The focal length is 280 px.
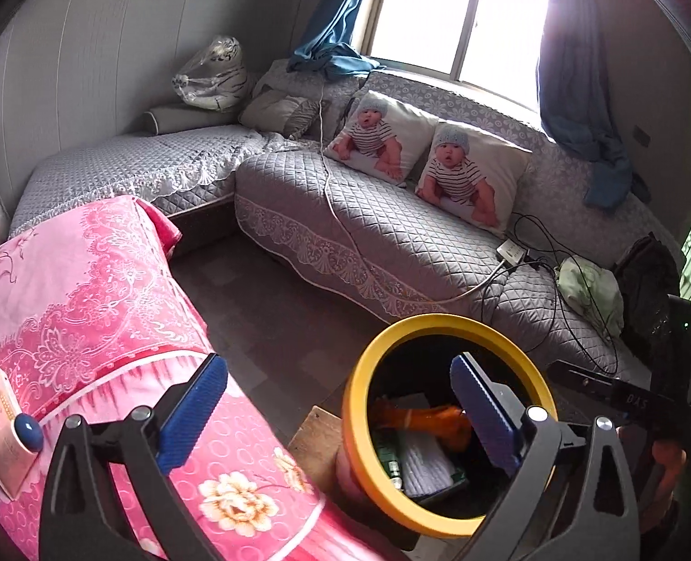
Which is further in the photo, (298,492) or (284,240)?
(284,240)

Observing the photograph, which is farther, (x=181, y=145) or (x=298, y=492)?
(x=181, y=145)

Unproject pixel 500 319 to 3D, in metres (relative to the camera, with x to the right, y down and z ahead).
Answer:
(0.374, 0.096, 0.596)

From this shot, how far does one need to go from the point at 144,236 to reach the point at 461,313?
2.173ft

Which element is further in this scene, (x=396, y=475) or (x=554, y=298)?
(x=554, y=298)

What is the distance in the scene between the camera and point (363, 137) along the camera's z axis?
103.6 cm

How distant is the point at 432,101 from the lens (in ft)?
3.452

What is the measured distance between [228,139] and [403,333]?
1275 mm

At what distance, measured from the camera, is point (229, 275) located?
3.499ft

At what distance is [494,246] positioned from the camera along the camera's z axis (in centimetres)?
80.4

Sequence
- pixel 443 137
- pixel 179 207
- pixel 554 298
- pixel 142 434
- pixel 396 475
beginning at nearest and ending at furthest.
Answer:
pixel 142 434 < pixel 396 475 < pixel 554 298 < pixel 179 207 < pixel 443 137

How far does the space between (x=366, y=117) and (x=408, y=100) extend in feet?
0.863

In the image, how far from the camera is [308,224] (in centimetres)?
82.2

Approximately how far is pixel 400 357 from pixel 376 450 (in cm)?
12.7

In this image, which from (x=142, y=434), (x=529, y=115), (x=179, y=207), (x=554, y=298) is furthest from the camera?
(x=529, y=115)

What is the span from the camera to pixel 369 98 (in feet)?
3.516

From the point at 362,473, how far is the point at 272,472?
72mm

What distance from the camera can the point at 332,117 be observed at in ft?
4.187

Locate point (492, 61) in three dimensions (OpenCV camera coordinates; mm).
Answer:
(886, -1298, 1092)

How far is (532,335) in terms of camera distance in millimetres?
554

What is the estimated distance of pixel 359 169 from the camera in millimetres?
1060

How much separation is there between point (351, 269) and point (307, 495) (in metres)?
0.640

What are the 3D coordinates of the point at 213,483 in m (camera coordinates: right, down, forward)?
(-0.087, 0.135, 0.132)
